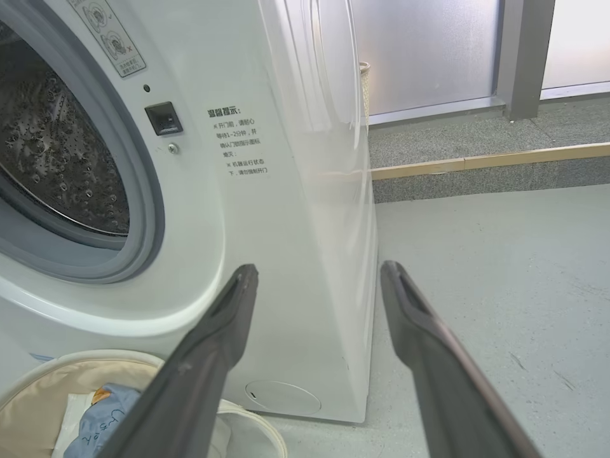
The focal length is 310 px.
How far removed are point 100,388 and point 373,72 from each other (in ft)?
3.583

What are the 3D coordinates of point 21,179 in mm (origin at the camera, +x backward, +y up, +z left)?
(-425, 67, 384)

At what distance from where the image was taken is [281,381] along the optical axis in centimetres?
39.8

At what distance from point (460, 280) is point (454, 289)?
0.101 feet

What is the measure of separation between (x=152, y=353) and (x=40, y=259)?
0.579 feet

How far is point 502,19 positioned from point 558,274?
77.9cm

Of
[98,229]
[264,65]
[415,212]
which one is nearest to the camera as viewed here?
[264,65]

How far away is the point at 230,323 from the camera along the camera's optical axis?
8.2 centimetres

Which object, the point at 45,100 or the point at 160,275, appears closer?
the point at 160,275

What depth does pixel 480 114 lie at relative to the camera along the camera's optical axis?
3.330 feet

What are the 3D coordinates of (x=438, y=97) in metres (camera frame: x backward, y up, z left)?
(-1.056, 0.456, -0.458)

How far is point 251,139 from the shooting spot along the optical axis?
20.1 cm

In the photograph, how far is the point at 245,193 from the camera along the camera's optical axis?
0.228 m

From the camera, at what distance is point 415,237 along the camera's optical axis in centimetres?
78.7

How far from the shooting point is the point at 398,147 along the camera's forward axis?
962mm

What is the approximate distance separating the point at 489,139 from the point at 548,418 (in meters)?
0.719

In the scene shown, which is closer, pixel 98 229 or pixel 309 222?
pixel 309 222

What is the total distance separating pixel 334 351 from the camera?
33.2 cm

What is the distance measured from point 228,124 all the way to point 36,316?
1.457 ft

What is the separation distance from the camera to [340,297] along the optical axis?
11.86 inches

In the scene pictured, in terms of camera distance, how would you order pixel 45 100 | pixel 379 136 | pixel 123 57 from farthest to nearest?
pixel 379 136 → pixel 45 100 → pixel 123 57

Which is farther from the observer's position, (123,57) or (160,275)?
(160,275)

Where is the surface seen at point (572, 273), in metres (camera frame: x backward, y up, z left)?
(-0.597, -0.091, -0.537)
